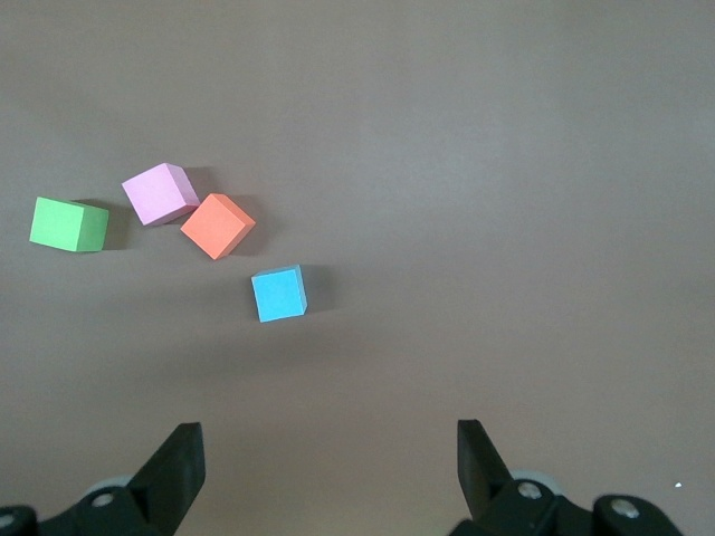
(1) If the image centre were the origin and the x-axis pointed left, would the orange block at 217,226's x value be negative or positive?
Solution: positive
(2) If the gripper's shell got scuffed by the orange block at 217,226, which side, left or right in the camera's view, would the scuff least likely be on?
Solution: right
